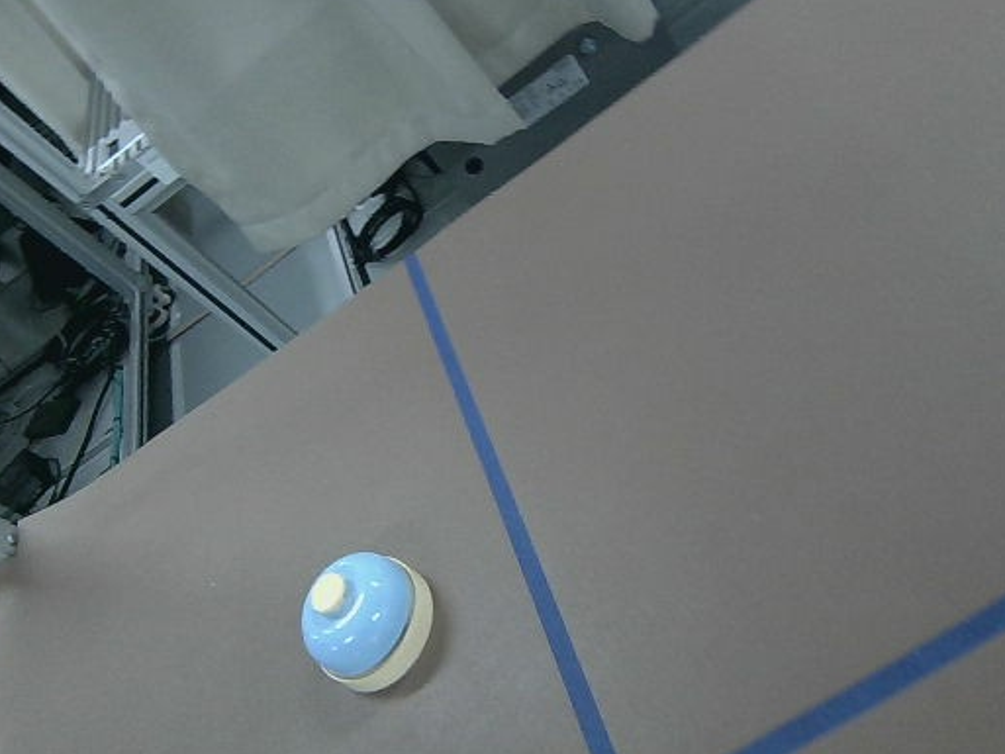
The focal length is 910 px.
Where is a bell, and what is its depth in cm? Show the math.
Location: (367, 619)
Edges: (331, 679), (401, 563)
Size in the image = √((401 − 331)² + (679 − 563)²) = 135 px
Actual size ≈ 6.3 cm
Depth = focal length × actual size / size in the image = 910 × 6.3 / 135 = 42.5 cm
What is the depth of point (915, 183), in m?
0.452
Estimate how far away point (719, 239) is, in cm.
50.0
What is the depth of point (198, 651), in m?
0.533
